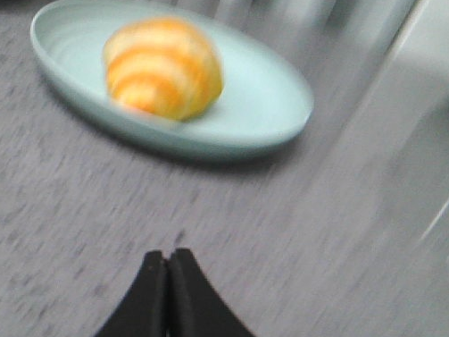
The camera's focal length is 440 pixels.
In which lateral direction, left or right, does the pale green plate at (258, 111) sit relative to the gripper?
That's right.

Along the approach axis only, how far from the fingertips to the pale green plate at (258, 111)? Roughly is fine.
Roughly 0.23 m.

